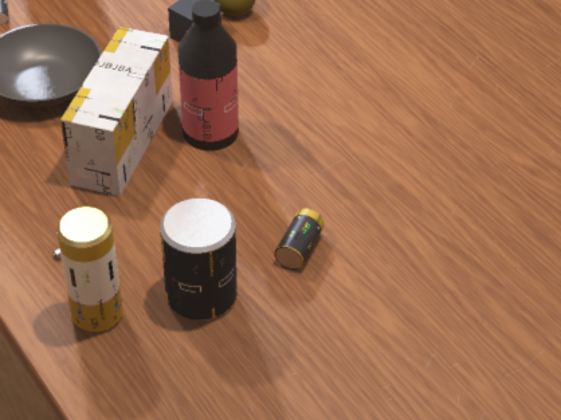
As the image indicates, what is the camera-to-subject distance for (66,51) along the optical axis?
1.574 metres

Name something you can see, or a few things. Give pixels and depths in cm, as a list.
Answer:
- bottle (208, 81): 139.4 cm
- bowl (38, 63): 157.1 cm
- box (117, 110): 136.6 cm
- can (199, 258): 121.9 cm

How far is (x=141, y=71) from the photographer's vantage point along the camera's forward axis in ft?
4.635

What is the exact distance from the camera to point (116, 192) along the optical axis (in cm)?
141.2

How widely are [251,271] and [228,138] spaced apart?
19.8cm

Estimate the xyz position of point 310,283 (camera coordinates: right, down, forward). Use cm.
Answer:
(3.2, 7.7, 132.8)

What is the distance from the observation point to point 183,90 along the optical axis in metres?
1.424

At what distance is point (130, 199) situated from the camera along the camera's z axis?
141.3cm

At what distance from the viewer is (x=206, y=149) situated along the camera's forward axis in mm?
1468

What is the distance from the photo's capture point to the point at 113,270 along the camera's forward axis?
123.1 centimetres

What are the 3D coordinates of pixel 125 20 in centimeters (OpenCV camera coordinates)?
(-20.1, -24.5, 164.0)

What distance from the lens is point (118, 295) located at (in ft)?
4.148

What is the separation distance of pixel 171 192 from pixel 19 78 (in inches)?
10.88

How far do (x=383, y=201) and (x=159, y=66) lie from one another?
0.300 meters

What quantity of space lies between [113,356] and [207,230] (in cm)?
16.1
